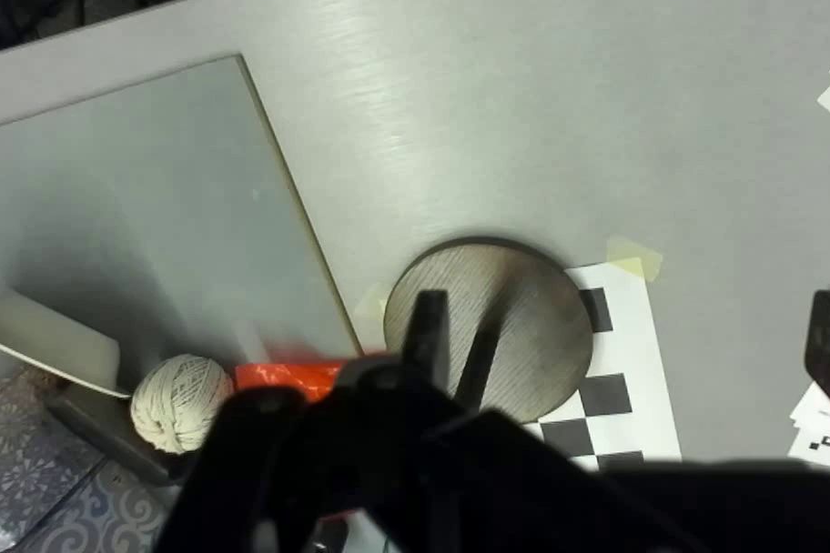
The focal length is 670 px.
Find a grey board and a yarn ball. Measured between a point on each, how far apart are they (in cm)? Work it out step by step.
Grey board: at (115, 204), depth ≈ 55.0 cm
Yarn ball: at (179, 395), depth ≈ 54.5 cm
Gap in the image plane ≈ 16.6 cm
Depth gap = 55.0 − 54.5 = 0.5 cm
Total distance = √(gap in the image plane² + depth gap²) = √(16.6² + 0.5²) = 16.6 cm
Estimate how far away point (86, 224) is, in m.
0.562
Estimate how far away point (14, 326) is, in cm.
50.7
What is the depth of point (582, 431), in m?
0.566
